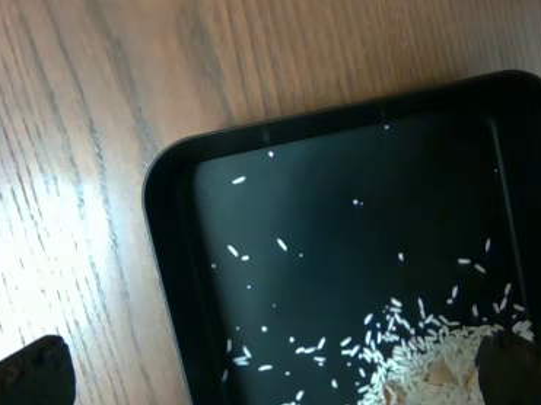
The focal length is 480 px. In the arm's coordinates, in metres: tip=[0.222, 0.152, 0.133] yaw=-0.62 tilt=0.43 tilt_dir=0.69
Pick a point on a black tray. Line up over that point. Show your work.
Black tray: at (449, 155)
Going straight down, the gripper lands at: (238, 246)
Offset right in the image ≈ 0.109 m
Offset up in the image ≈ 0.047 m
Image right, in the arm's axes = (cos(yaw), sin(yaw)) = (cos(-0.62), sin(-0.62)) = (0.814, -0.581)
Image up, in the arm's axes = (-sin(yaw), cos(yaw)) = (0.581, 0.814)
Move = offset right × image right + offset up × image up = 0.109 × (0.814, -0.581) + 0.047 × (0.581, 0.814) = (0.116, -0.025) m
Goal = tip + move = (0.222, 0.152) + (0.116, -0.025) = (0.338, 0.127) m
Length of the move = √(0.116² + (-0.025)²) = 0.119 m
Lined up before the move (within 0.02 m)? 0.119 ≥ 0.02, so no
